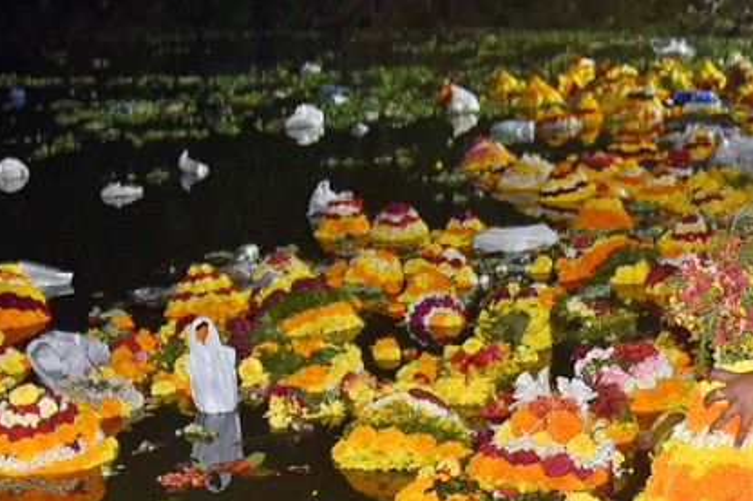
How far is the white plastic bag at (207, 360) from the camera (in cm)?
664.8
